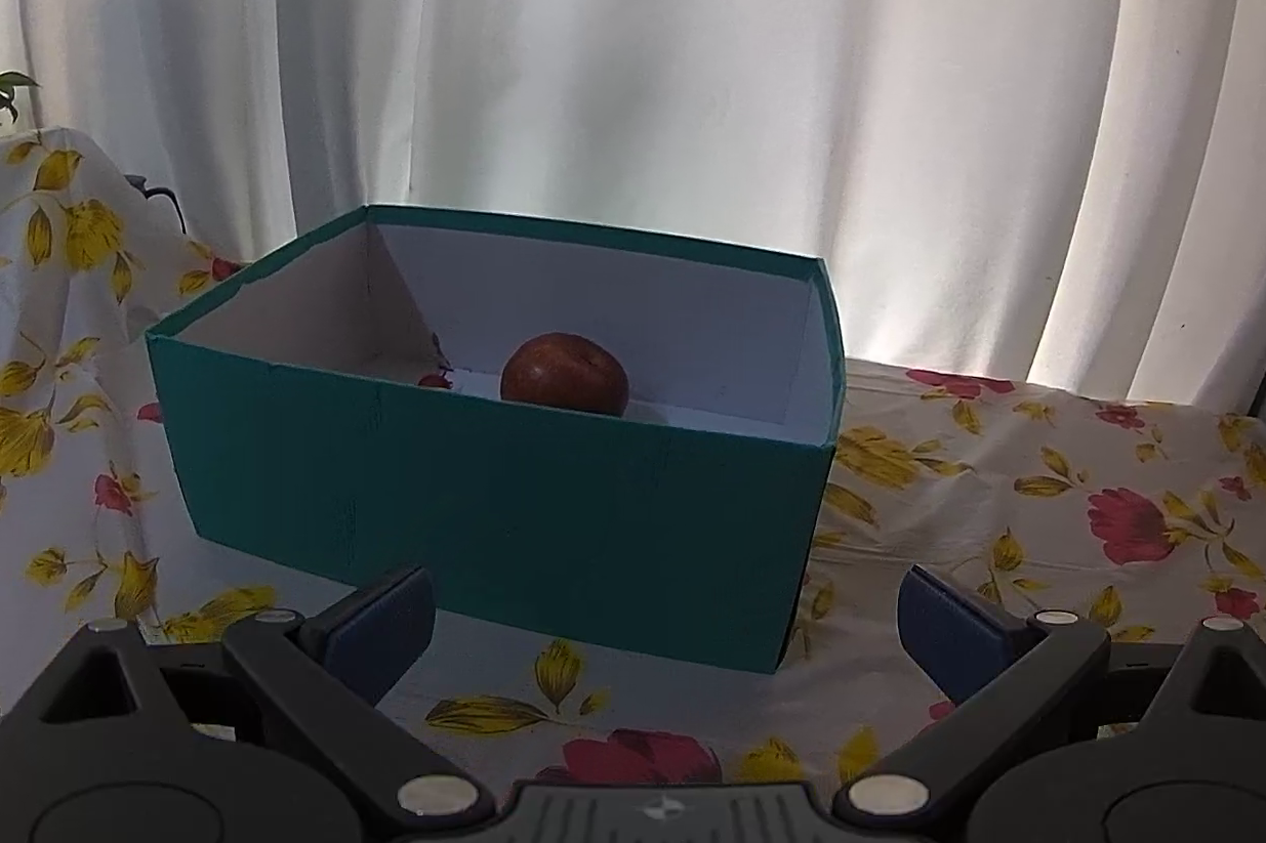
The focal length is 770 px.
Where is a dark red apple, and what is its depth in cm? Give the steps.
Pixel: (575, 373)
Edges: (506, 362), (627, 380)
Apparent size = sqrt((627 - 506)^2 + (380 - 362)^2) = 122 px
Real size ≈ 6.5 cm
Distance from the camera = focal length * real size / apparent size = 770 * 6.5 / 122 = 41.0 cm
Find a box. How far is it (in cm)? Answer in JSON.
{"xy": [660, 525], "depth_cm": 26.3}
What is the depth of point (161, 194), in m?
0.589
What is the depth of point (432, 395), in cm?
25.2
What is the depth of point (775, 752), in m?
0.257
